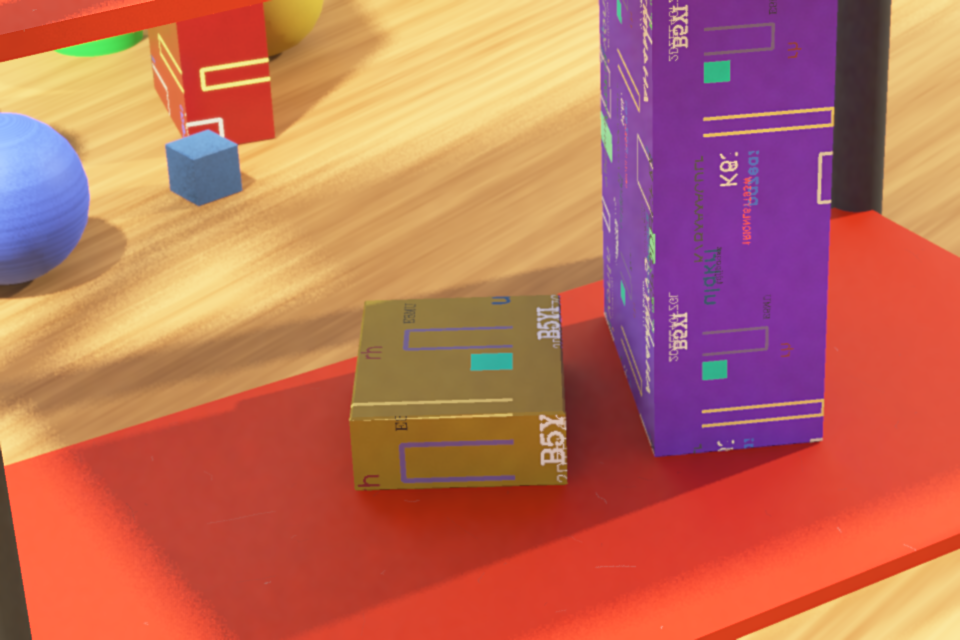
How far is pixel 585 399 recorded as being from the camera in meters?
0.78

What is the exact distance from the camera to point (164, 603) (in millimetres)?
680

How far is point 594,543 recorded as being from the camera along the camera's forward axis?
27.51 inches

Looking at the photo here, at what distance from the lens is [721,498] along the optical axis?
719 mm

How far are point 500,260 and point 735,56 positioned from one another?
22.8 cm

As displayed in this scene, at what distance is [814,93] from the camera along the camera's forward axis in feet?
2.26

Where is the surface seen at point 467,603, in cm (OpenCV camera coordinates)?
(-0.4, 8.4, 67.3)

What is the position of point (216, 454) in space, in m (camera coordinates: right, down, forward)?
(-0.088, 0.045, 0.756)

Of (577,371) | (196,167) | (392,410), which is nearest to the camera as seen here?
(392,410)

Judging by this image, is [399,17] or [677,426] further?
[399,17]

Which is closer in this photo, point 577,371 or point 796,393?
point 796,393

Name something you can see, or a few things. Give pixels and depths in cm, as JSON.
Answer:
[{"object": "block", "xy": [203, 167], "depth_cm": 94.0}]

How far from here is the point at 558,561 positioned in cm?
69.1

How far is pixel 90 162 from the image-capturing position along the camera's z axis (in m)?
0.99

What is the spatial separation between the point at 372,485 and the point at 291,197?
9.78 inches

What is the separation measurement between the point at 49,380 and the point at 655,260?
24.1cm

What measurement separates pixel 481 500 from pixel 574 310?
5.24 inches

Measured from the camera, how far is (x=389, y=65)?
3.544 feet
